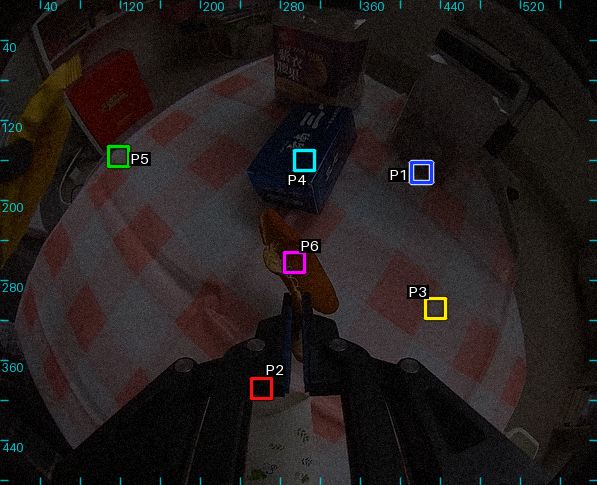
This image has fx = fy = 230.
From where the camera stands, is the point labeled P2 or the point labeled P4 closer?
point labeled P2
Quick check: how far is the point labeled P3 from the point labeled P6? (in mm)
144
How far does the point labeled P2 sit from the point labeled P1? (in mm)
256
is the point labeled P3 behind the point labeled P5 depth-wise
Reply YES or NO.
NO
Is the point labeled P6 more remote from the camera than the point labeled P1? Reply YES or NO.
NO
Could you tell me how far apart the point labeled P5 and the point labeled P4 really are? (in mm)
258
